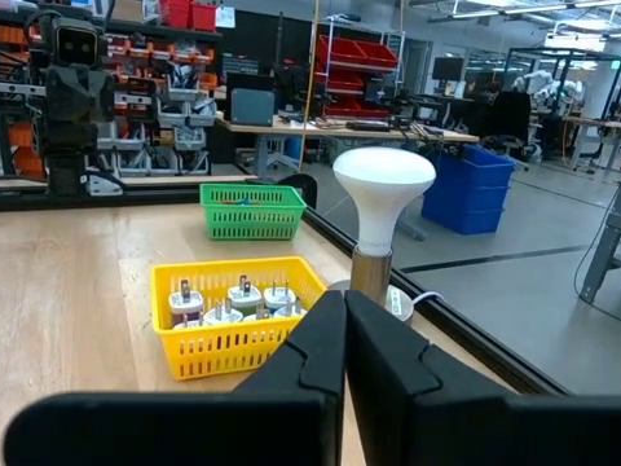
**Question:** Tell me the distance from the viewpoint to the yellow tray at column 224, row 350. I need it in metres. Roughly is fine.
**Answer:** about 0.33 metres

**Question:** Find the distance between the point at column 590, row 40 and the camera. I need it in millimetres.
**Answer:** about 4807 millimetres

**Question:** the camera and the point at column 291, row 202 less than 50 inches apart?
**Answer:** yes

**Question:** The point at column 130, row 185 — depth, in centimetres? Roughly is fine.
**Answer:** about 75 centimetres

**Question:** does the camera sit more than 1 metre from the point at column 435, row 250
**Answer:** yes

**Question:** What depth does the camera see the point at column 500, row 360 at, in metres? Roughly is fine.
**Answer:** about 0.39 metres

